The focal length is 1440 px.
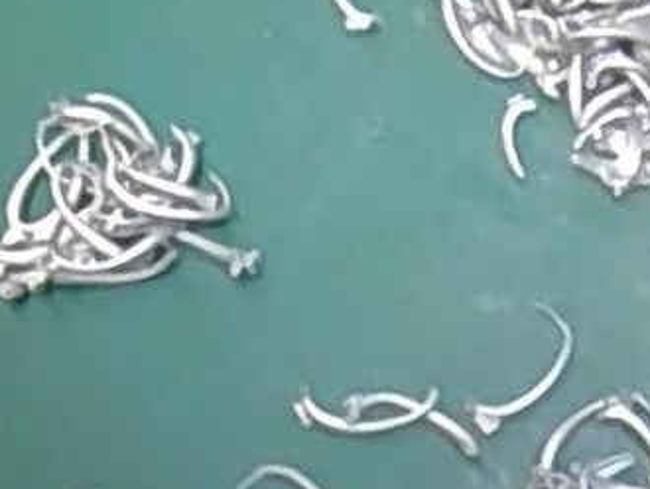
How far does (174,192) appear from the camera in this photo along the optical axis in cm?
33.4

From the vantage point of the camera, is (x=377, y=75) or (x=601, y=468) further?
(x=377, y=75)

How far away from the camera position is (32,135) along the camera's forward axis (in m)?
0.347

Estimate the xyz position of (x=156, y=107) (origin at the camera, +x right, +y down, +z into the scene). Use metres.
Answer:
(-0.040, -0.033, 0.350)

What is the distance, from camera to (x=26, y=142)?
0.346 meters

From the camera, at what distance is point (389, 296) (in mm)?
328

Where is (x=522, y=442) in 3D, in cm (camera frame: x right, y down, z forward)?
(4.3, 4.3, 31.4)

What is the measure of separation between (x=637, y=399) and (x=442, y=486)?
0.047 meters

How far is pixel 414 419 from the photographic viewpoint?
0.315 m

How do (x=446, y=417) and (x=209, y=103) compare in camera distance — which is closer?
(x=446, y=417)

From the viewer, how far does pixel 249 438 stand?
0.320 m

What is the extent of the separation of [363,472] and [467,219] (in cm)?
6.3

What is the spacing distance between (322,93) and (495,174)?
1.85 inches

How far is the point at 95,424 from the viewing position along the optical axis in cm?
32.5

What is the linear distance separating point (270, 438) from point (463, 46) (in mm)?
105

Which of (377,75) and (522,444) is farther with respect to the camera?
(377,75)

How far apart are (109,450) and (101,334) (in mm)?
27

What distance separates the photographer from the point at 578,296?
326mm

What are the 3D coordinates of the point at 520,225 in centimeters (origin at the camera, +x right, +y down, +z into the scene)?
(4.6, -0.4, 33.4)

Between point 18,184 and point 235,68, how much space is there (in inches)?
2.25

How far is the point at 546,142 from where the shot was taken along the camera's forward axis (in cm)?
33.9
